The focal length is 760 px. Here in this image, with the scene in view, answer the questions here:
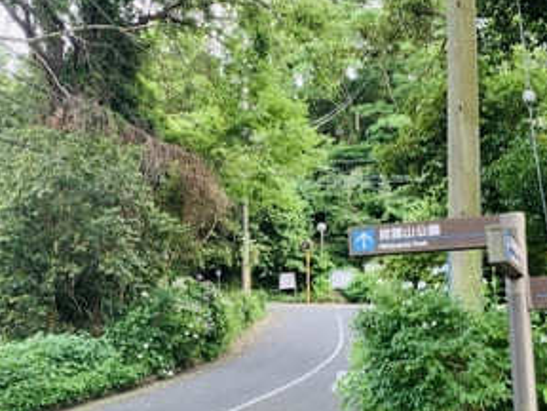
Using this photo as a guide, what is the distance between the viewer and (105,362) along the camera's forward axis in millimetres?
15037

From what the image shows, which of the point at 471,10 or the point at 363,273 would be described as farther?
the point at 471,10

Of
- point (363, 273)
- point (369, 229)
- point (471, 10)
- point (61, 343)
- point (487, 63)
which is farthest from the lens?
point (61, 343)

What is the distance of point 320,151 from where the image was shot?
25.3m

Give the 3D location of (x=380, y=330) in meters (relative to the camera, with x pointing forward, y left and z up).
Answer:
(5.61, -0.79, -0.93)

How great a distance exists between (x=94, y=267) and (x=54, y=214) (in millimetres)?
1409

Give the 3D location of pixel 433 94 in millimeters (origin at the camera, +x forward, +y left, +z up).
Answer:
(10588, -2154, 1475)

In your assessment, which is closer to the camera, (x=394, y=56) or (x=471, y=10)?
(x=471, y=10)

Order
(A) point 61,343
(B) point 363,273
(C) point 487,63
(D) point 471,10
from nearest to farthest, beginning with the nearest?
1. (B) point 363,273
2. (D) point 471,10
3. (C) point 487,63
4. (A) point 61,343

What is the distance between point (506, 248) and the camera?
3011 millimetres

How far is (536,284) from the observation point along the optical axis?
3.37 metres

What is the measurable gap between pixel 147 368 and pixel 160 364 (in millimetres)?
584

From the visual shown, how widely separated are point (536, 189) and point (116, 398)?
9.25 m

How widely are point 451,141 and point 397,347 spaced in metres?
2.60

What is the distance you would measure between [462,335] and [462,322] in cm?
14

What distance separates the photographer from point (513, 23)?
30.8 ft

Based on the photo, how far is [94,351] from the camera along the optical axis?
1509cm

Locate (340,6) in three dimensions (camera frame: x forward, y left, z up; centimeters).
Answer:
(1924, -162, 480)

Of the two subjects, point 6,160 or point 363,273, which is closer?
point 363,273

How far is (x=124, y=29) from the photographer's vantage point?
721 inches

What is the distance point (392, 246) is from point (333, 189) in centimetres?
4297

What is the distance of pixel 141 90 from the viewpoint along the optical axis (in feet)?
66.3

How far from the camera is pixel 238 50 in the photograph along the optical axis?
1855 cm
